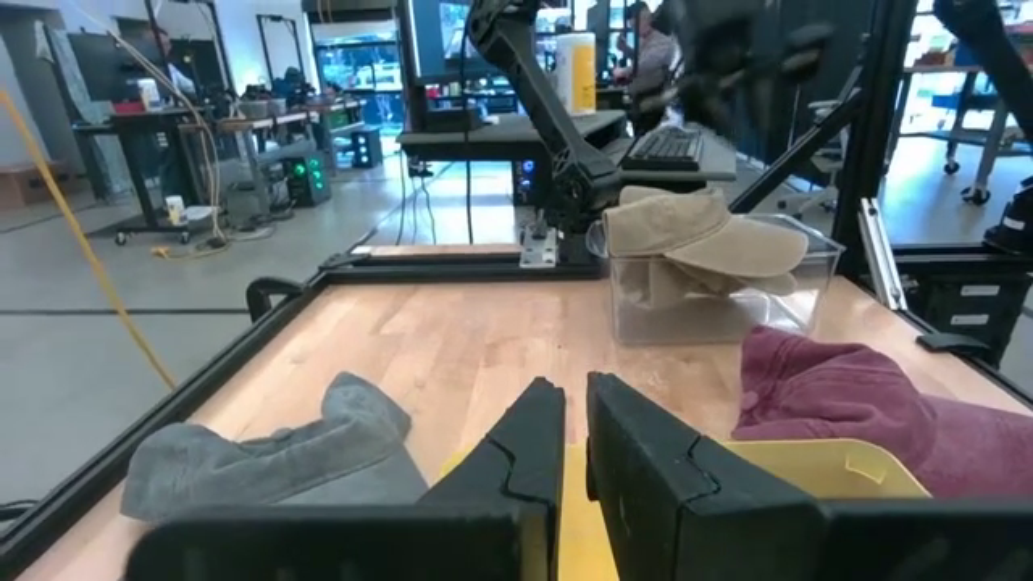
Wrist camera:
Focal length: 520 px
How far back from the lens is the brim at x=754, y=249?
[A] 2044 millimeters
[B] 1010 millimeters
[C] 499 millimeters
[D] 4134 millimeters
[C]
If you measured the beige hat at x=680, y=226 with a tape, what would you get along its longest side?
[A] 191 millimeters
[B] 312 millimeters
[A]
